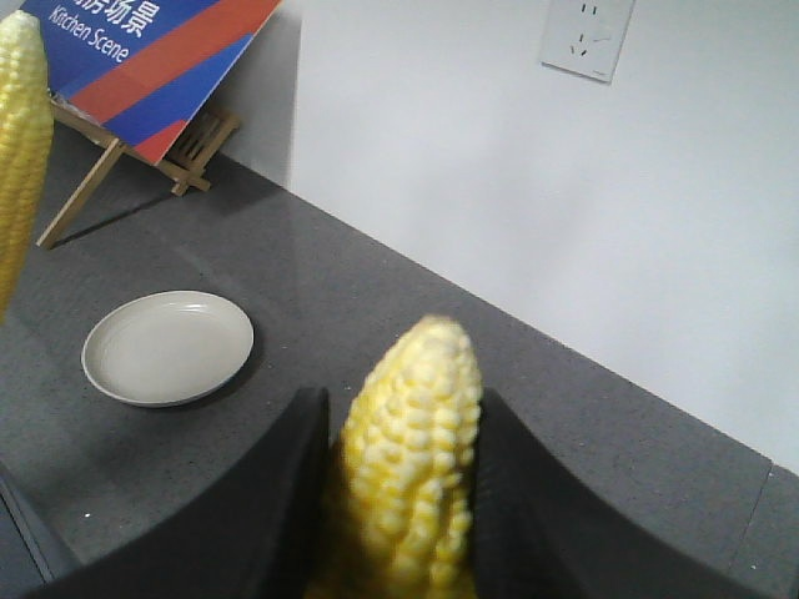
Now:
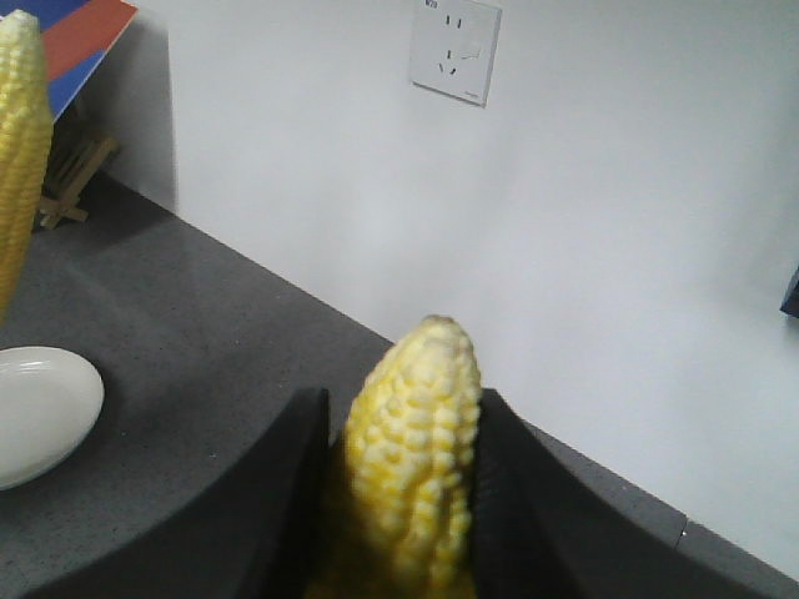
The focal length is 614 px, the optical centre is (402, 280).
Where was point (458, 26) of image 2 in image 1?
[593, 13]
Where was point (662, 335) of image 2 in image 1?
[767, 295]
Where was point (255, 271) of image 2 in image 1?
[363, 240]
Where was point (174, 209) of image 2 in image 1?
[284, 183]
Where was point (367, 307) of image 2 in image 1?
[472, 273]
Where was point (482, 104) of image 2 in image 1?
[608, 81]
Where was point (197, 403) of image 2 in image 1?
[329, 346]
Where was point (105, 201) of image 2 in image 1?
[223, 175]
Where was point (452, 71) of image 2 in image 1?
[583, 53]
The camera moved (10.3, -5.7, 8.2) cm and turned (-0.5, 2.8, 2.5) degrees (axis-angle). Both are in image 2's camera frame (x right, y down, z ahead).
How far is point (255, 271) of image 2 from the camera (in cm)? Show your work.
Same point in image 1: (363, 240)
Lens distortion: small
With the camera's turn undone = (363, 240) rotated by (0.5, -2.8, -2.5) degrees = (331, 237)
Shift in x = 331 - 255 = 76 px
Pixels from centre = 331 - 402 = -71 px
Depth = (focal length · move right - pixels from centre · move ahead) / shift = (614 · 10.3 - (-71) · 8.2) / 76 = (6324.2 - (-582.2)) / 76 = 6906.4 / 76 = 90.9 cm
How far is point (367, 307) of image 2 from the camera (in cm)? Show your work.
Same point in image 1: (472, 273)
Lens distortion: small
With the camera's turn undone = (472, 273) rotated by (0.5, -2.8, -2.5) degrees = (441, 265)
Shift in x = 441 - 367 = 74 px
Pixels from centre = 441 - 402 = 39 px
Depth = (focal length · move right - pixels from centre · move ahead) / shift = (614 · 10.3 - 39 · 8.2) / 74 = (6324.2 - 319.8) / 74 = 6004.4 / 74 = 81.1 cm
